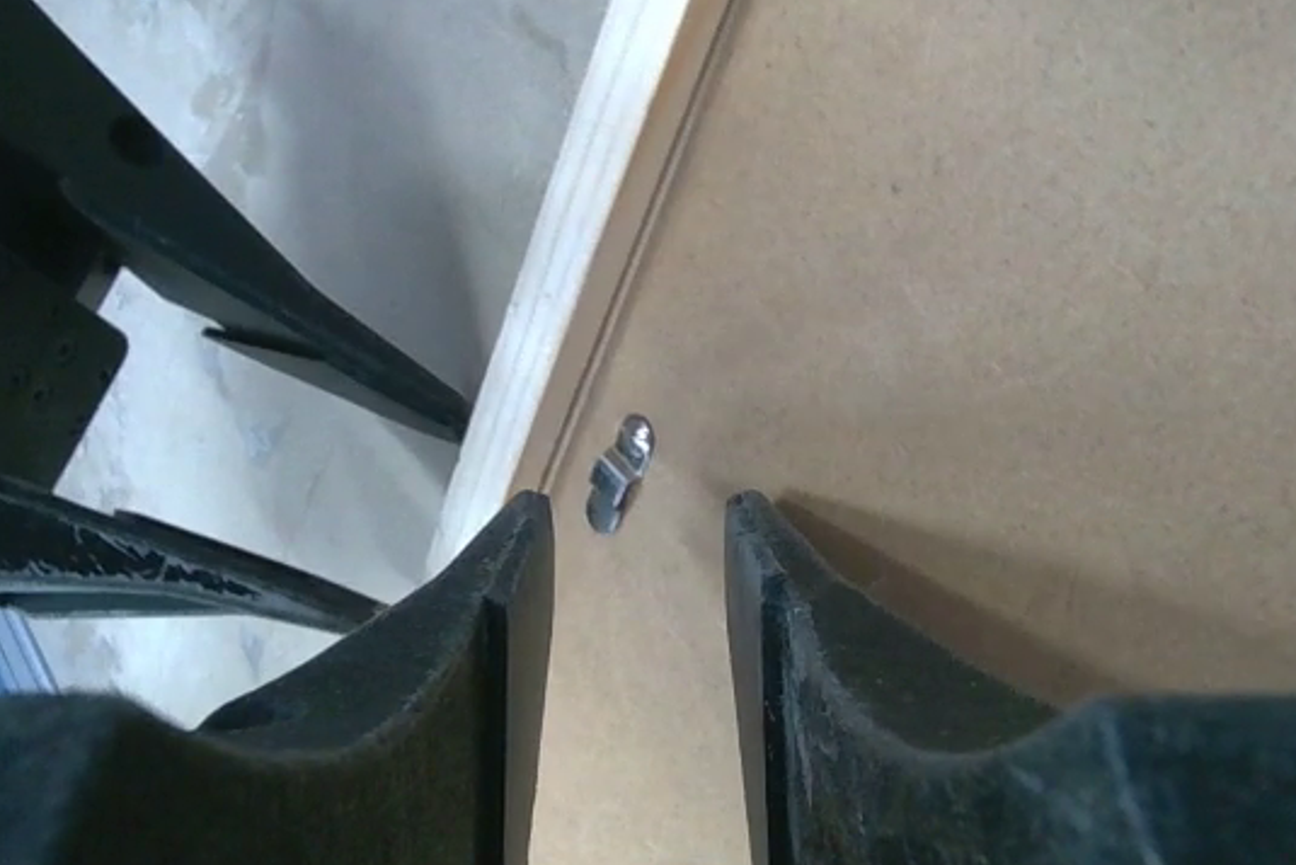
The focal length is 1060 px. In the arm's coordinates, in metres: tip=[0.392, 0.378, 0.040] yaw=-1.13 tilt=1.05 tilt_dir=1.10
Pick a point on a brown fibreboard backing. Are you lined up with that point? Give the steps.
Brown fibreboard backing: at (1147, 291)
Where the gripper would land if lowered vertically: (710, 496)
Gap right in the picture ≈ 0.063 m
Gap up in the picture ≈ 0.032 m
Picture right, in the arm's axes = (cos(yaw), sin(yaw)) = (cos(-1.13), sin(-1.13)) = (0.427, -0.904)
Picture up, in the arm's axes = (-sin(yaw), cos(yaw)) = (0.904, 0.427)
Move = gap right * picture right + gap up * picture up = 0.063 * (0.427, -0.904) + 0.032 * (0.904, 0.427) = (0.056, -0.043) m
New position = tip + move = (0.392, 0.378) + (0.056, -0.043) = (0.448, 0.335) m
Distance to move = sqrt(0.056^2 + (-0.043)^2) = 0.071 m
Lined up (within 0.02 m)? 0.071 >= 0.02, so no
